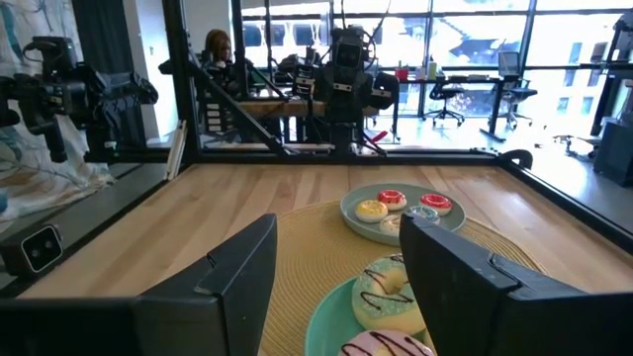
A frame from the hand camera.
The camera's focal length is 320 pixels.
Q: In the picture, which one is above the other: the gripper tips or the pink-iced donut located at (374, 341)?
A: the gripper tips
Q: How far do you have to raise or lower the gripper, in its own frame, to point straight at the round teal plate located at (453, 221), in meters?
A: down by 0.168
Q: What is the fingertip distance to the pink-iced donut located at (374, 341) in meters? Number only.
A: 0.175
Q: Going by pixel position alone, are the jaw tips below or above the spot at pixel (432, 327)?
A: above
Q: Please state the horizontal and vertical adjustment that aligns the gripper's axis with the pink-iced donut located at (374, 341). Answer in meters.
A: right by 0.035, down by 0.147
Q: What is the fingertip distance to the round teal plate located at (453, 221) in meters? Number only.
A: 0.408
